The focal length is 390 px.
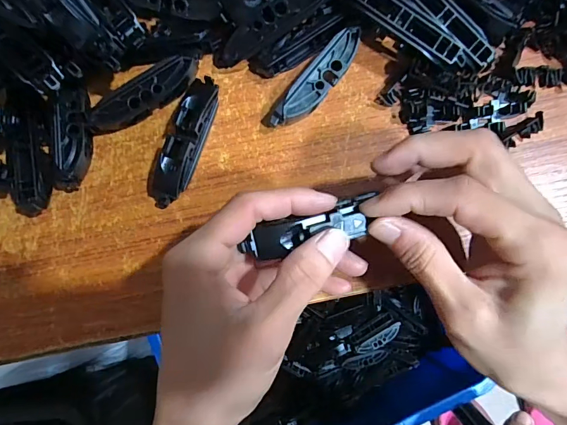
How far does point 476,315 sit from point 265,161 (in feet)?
0.475

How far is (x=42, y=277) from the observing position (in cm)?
23.7

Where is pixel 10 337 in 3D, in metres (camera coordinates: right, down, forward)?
(-0.164, 0.075, 0.233)

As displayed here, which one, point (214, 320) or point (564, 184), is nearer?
point (214, 320)

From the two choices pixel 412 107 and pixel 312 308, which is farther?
pixel 312 308

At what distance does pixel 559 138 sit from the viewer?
23.3 centimetres

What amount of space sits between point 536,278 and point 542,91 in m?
0.151

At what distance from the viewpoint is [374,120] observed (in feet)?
0.794

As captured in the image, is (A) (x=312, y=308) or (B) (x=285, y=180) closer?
(B) (x=285, y=180)

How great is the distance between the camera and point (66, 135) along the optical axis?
0.771ft

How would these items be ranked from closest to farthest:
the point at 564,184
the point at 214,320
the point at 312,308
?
the point at 214,320 → the point at 564,184 → the point at 312,308

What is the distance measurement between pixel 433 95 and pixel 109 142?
20.3 cm

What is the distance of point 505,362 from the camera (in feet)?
0.522

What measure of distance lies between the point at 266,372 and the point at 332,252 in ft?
0.180

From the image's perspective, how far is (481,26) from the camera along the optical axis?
0.762 ft

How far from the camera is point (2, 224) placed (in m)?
0.244

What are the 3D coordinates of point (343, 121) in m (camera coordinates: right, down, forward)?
(0.038, -0.057, 0.243)

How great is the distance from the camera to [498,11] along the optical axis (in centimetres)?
22.9

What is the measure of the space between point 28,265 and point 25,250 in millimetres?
10

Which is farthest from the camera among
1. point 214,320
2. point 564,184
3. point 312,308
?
point 312,308

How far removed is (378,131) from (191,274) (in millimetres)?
148

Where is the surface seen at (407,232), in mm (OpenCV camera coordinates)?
(53, 9, 166)

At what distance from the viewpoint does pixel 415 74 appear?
0.229 metres
